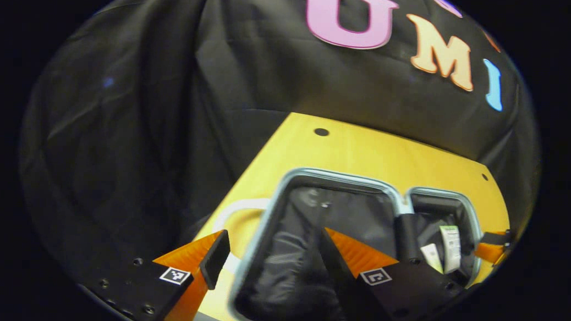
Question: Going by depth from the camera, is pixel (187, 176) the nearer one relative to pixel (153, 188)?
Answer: no

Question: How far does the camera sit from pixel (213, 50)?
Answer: approximately 508 millimeters

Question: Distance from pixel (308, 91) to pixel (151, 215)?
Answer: approximately 797 millimeters

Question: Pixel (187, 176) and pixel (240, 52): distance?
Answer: approximately 616 millimeters

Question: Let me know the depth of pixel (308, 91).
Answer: approximately 595 millimeters

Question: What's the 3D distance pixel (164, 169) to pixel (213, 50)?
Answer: approximately 552 millimeters

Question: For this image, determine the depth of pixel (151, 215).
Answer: approximately 499 millimeters

